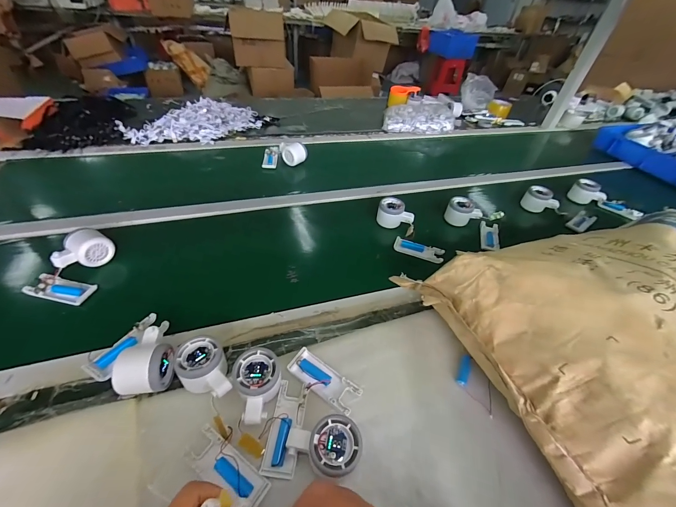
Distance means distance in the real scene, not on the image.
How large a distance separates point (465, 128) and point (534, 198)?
580mm

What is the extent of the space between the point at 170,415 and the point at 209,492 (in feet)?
0.451

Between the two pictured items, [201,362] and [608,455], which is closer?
[608,455]

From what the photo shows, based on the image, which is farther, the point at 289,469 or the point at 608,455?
the point at 289,469

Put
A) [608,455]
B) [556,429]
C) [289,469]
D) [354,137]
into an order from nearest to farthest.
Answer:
[608,455] < [556,429] < [289,469] < [354,137]

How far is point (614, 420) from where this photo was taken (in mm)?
258

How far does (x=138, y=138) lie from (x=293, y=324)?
81.2 centimetres

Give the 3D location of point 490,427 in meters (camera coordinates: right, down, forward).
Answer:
(0.207, 0.236, 0.390)

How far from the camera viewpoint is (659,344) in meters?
0.265

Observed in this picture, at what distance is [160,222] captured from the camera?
65.2cm

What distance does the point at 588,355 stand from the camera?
0.279 metres

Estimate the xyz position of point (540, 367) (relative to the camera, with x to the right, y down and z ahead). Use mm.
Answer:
(212, 120, 301)

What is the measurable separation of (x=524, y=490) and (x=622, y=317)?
0.780 ft

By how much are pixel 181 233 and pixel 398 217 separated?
1.702 feet

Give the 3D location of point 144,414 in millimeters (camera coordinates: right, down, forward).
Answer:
(-239, 199, 356)

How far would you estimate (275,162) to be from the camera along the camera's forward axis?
859 millimetres

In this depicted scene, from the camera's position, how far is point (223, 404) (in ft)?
1.172

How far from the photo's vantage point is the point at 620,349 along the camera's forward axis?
0.270 m

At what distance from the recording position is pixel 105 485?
307mm

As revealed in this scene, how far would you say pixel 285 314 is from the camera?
0.486m

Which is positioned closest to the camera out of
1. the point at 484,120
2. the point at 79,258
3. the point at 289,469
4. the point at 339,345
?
the point at 289,469

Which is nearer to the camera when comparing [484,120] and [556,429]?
[556,429]

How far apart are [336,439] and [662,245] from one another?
1.554 ft
